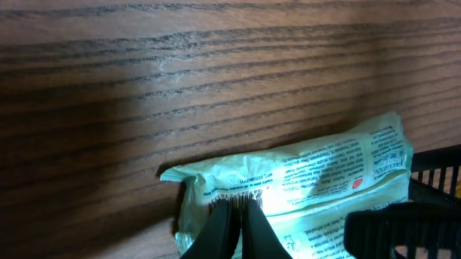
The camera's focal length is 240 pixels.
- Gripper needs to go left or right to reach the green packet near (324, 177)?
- Hmm, right.
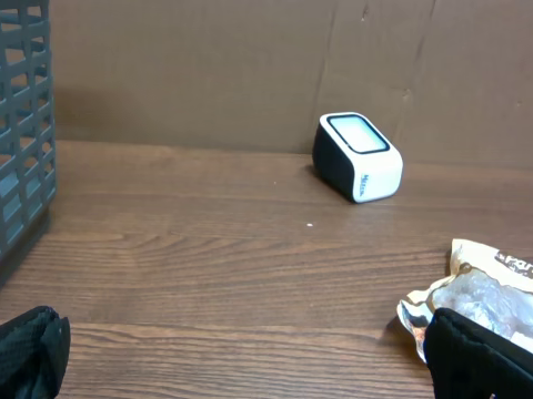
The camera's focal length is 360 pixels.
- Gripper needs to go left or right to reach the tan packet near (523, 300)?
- Hmm, right.
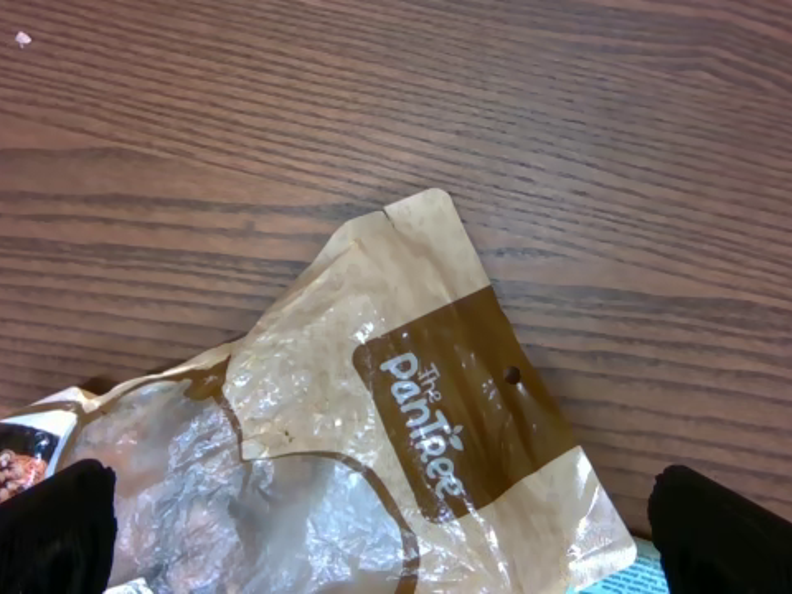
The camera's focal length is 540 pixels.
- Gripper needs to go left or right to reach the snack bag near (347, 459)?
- Hmm, left.
